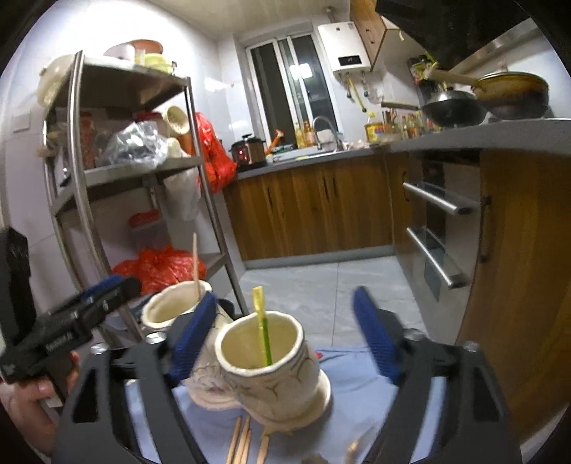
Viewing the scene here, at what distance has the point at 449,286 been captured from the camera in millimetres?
461

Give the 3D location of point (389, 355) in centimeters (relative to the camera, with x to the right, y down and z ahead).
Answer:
(4.2, 4.9, 7.3)

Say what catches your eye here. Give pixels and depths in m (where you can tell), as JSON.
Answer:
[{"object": "thin yellow-green stick", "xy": [263, 328]}, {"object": "pale blue cloth", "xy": [357, 371], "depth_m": 0.223}]

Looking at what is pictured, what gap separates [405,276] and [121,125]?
1752mm

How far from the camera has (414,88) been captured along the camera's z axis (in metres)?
1.24

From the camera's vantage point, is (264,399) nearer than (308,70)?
Yes

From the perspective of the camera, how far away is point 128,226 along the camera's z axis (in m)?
0.79

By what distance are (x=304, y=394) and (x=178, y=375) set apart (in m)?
0.14

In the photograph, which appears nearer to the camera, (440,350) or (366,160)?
(440,350)

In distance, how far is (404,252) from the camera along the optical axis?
3.816 feet

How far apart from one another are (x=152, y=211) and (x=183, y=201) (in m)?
0.19

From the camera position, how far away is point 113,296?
121mm

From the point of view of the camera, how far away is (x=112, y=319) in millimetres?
440

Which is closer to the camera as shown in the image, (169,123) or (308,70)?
(169,123)

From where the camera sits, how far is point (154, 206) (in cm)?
94.2

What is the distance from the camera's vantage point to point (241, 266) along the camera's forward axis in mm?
1783

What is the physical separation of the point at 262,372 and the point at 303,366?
3.9 centimetres

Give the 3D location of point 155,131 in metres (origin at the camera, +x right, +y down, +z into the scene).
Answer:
(-0.420, -0.336, 0.559)
